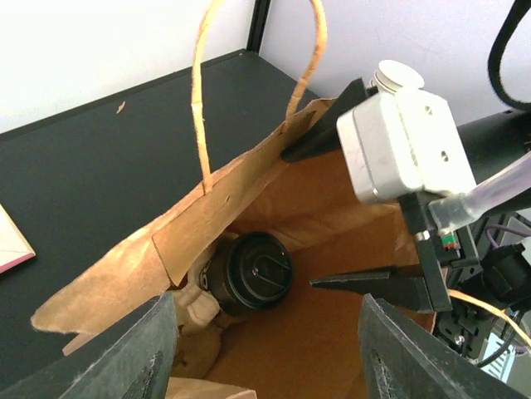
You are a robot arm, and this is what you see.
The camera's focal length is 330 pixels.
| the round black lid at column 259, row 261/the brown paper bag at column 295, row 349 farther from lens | round black lid |
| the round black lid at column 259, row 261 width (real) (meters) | 0.077 |
